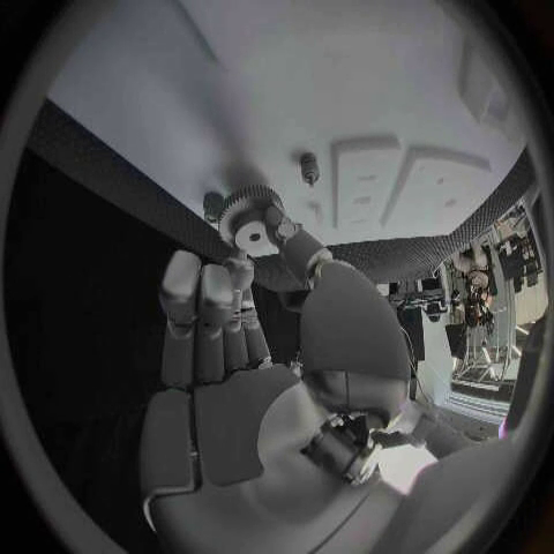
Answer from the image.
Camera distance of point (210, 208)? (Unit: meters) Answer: 0.143
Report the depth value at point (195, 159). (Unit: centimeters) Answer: 10.8
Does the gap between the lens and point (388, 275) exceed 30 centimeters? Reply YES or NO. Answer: YES
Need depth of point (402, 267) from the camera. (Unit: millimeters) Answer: 343
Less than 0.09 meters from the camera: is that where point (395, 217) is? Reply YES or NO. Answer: NO
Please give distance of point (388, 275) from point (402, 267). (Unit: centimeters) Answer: 8.0
